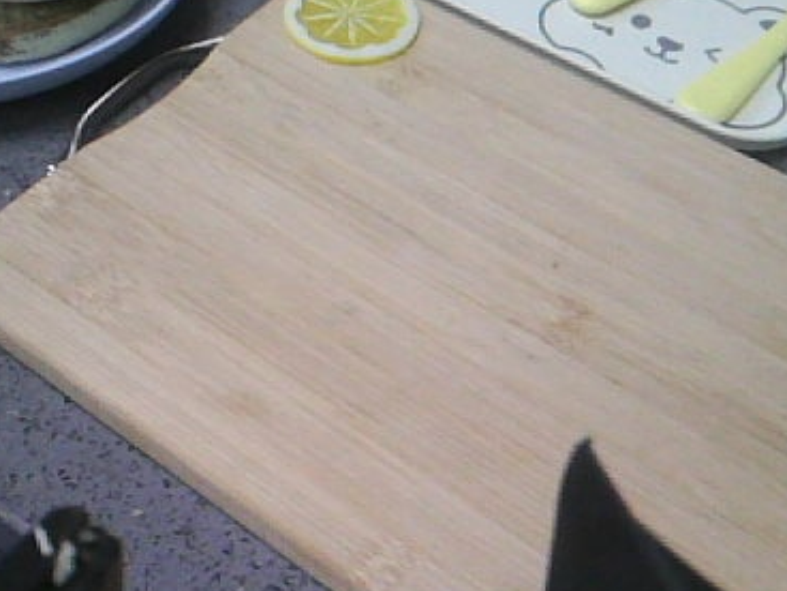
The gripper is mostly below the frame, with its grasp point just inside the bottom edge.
Distance, please: fingertips to the cutting board at [353, 292]. Report lengths in millimeters. Answer: 252
